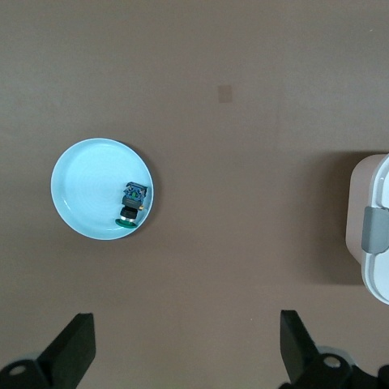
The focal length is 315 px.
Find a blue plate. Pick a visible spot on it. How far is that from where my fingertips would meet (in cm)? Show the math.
Where the fingertips would meet: at (189, 316), depth ≈ 16.4 cm
Blue plate: at (85, 194), depth ≈ 57.9 cm
Ahead = object depth - fingertip depth = 57.9 - 16.4 = 41.5 cm
Right of the fingertips ≈ -21.8 cm
Down from the fingertips ≈ -6.8 cm
Total distance = √(ahead² + right² + down²) = √(41.5² + (-21.8)² + (-6.8)²) = 47.4 cm
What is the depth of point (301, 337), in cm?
12.1
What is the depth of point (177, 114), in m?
0.556
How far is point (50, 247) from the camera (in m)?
0.604
